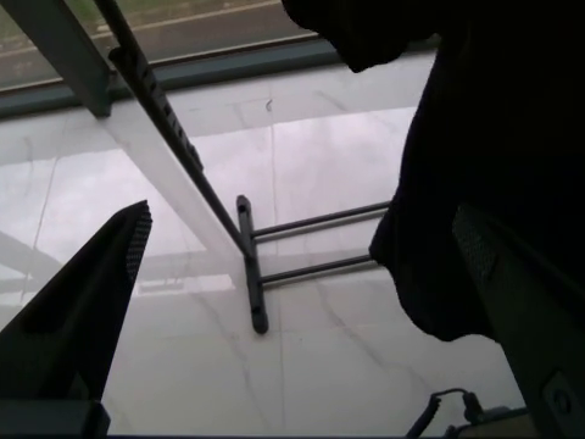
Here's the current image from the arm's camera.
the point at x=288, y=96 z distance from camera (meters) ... 1.372
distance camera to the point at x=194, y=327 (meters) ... 1.052
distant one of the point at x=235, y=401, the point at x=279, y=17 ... point at x=279, y=17
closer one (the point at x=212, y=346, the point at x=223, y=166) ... point at x=212, y=346
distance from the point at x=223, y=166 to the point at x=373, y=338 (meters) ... 0.688
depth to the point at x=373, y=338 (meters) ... 1.007
